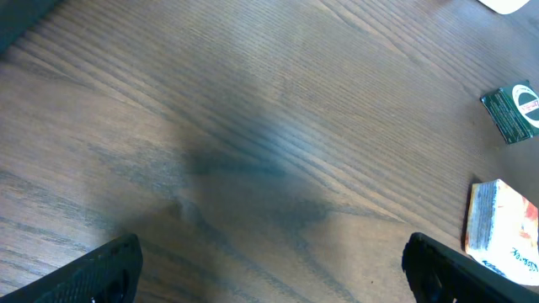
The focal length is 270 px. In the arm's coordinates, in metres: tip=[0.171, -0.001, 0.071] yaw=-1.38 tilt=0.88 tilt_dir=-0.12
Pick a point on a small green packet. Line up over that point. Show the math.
Small green packet: pixel (511, 103)
Spot straight below the gripper: (221, 251)
Error right in the picture ≈ 0.307 m
Error up in the picture ≈ 0.160 m
Picture right, in the arm's axes = (cos(yaw), sin(yaw)) = (cos(-1.38), sin(-1.38)) = (0.190, -0.982)
Picture up, in the arm's axes = (-sin(yaw), cos(yaw)) = (0.982, 0.190)
Move = error right × picture right + error up × picture up = 0.307 × (0.190, -0.982) + 0.160 × (0.982, 0.190) = (0.215, -0.271) m
Goal = tip + move = (0.171, -0.001) + (0.215, -0.271) = (0.386, -0.272) m
Length of the move = √(0.215² + (-0.271)²) = 0.346 m
Lined up before moving (within 0.02 m)? 0.346 ≥ 0.02, so no
